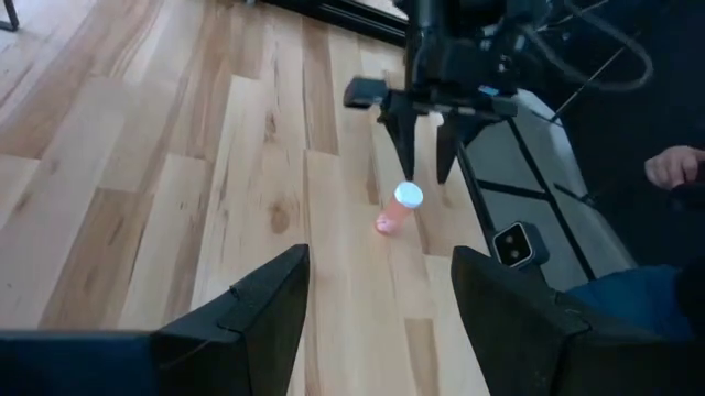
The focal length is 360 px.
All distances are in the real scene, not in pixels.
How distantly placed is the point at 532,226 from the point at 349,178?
209 millimetres

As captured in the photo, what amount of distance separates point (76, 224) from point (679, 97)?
257.4 centimetres

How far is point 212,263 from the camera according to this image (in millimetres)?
291

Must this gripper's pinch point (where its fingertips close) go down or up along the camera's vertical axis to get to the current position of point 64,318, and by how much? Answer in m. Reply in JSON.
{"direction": "down", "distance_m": 0.058}

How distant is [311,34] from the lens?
55.4cm

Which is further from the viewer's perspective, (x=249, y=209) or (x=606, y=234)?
(x=606, y=234)

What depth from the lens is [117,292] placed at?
25.3cm

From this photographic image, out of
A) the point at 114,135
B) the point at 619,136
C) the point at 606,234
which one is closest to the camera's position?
the point at 114,135

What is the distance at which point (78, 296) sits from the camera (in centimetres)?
24.2

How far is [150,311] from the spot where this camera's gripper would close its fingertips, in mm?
221

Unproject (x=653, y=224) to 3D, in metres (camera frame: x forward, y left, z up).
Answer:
(1.828, -1.549, -0.124)

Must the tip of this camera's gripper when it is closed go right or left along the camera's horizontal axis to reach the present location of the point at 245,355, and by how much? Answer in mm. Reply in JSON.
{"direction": "left", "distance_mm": 27}

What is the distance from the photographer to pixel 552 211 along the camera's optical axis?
6.112 feet

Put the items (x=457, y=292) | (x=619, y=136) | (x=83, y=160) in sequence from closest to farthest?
(x=457, y=292) < (x=83, y=160) < (x=619, y=136)

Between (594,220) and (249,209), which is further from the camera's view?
(594,220)

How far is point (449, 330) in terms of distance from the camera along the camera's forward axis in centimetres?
33.9

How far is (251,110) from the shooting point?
16.13 inches

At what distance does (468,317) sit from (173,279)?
24.7 cm

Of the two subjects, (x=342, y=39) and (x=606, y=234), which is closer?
(x=342, y=39)

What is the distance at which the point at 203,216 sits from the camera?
312mm

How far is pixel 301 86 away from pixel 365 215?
0.205 m

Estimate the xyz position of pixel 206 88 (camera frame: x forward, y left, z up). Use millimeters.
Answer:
(404, 169, 128)

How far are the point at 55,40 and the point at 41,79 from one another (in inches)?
2.51

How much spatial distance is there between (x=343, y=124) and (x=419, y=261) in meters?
0.198

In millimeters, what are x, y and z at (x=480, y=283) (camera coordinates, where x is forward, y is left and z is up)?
(88, -31, -20)

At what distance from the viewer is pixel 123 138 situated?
32.7 centimetres

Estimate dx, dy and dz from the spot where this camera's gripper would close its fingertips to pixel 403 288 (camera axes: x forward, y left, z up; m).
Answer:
(0.237, -0.037, -0.066)
